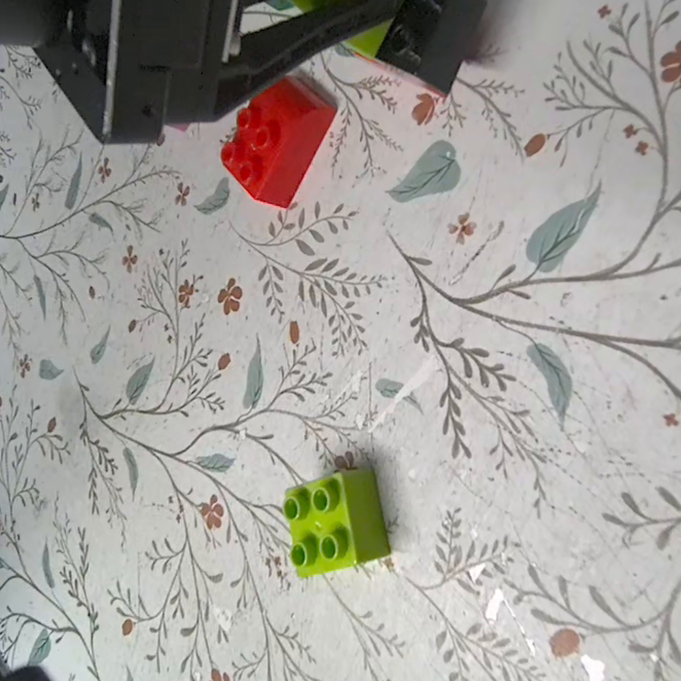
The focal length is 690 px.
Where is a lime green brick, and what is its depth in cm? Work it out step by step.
Pixel: (333, 510)
Endpoints: (290, 532), (381, 510)
Apparent size = sqrt((381 - 290)^2 + (532 - 510)^2) = 94 px
True size: about 3.6 cm
Depth = focal length * true size / apparent size = 690 * 3.6 / 94 = 26.4 cm
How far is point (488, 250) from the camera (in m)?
0.25
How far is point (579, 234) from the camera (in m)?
0.23
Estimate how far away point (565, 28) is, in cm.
23.9
